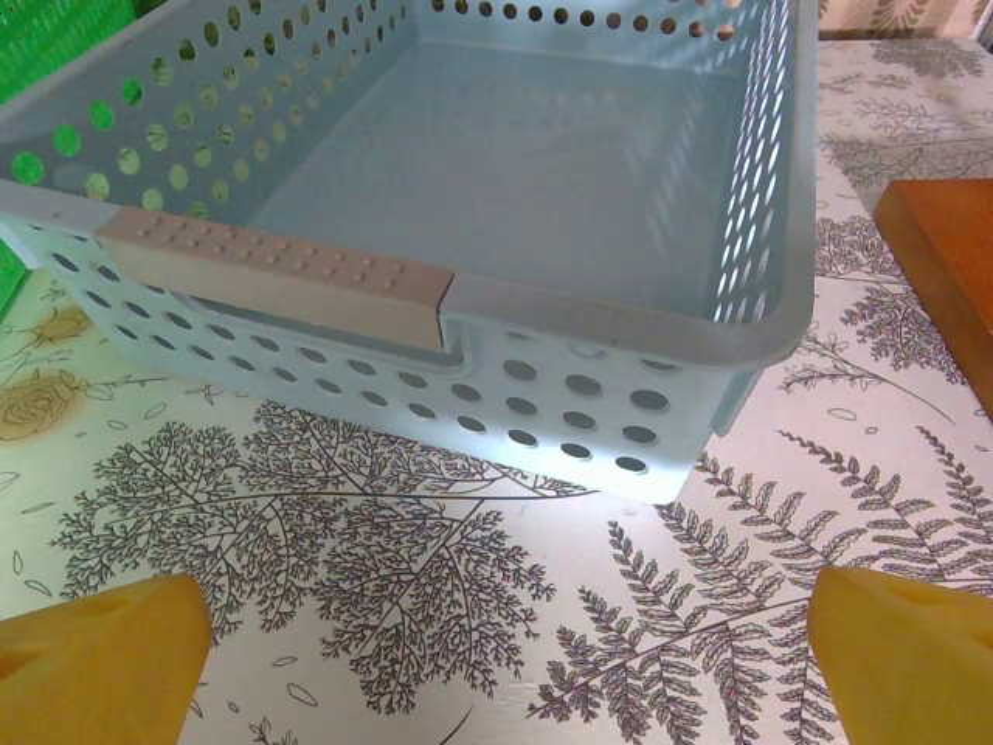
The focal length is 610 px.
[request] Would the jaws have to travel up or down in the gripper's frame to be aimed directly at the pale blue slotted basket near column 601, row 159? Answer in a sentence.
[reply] For pointing at the pale blue slotted basket near column 601, row 159, the required vertical shift in the tool frame is up.
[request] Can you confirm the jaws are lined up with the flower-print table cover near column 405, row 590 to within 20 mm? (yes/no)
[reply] No
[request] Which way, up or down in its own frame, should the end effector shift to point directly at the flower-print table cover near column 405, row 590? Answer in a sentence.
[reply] In the gripper frame, pointing straight at the flower-print table cover near column 405, row 590 requires the gripper to move down.
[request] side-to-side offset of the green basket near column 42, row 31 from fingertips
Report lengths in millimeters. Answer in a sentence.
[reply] Lining my fingers up with the green basket near column 42, row 31 takes a sideways move of 190 mm left.
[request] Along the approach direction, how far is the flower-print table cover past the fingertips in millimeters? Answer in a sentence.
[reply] The forward offset of the flower-print table cover from the gripper's fingertips along the gripper's pointing direction is 52 mm.
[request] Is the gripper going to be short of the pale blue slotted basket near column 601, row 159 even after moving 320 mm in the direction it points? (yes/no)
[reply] No
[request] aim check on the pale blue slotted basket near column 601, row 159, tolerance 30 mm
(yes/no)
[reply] No
